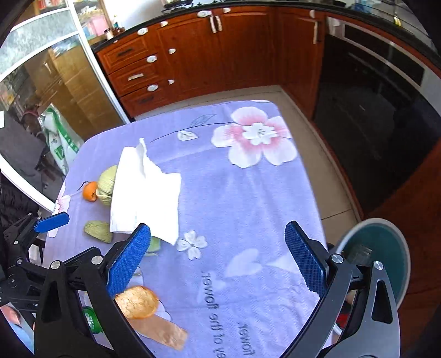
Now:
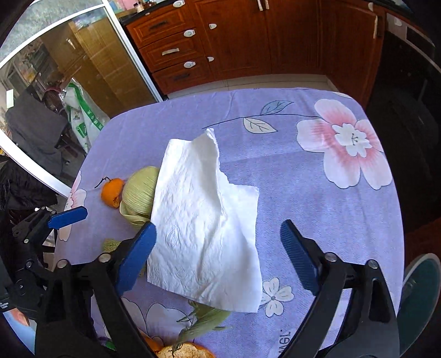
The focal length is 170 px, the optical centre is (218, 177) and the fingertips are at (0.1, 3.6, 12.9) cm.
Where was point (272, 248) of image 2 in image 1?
[189, 210]
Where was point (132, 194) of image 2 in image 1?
[103, 181]
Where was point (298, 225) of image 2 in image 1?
[207, 194]
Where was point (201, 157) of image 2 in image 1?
[139, 155]
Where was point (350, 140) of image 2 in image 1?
[257, 134]
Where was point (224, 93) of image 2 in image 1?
[168, 114]
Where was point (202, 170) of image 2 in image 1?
[138, 162]
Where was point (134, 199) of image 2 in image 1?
[104, 184]
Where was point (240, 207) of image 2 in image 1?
[166, 186]
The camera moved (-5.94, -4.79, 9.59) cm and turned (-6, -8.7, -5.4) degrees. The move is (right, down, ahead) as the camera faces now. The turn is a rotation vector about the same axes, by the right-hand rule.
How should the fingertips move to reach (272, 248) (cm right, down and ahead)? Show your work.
Match in image 1: (189, 210)
Lens distortion: too large to triangulate
Depth ≈ 14.7 cm
Right of the camera ≈ 5.2 cm
Down from the camera ≈ 6.8 cm
Offset = (right, down, depth) - fingertips = (5.2, 6.8, 14.7) - (0.1, 3.6, 12.9) = (5.1, 3.2, 1.8) cm
Between the fingers? no
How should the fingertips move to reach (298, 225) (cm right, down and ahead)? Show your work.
Match in image 1: (207, 194)
Lens distortion: too large to triangulate
Depth ≈ 15.0 cm
Right of the camera ≈ 7.9 cm
Down from the camera ≈ 4.8 cm
Offset = (right, down, depth) - fingertips = (7.9, 4.8, 15.0) - (0.1, 3.6, 12.9) = (7.8, 1.2, 2.1) cm
Between the fingers? no
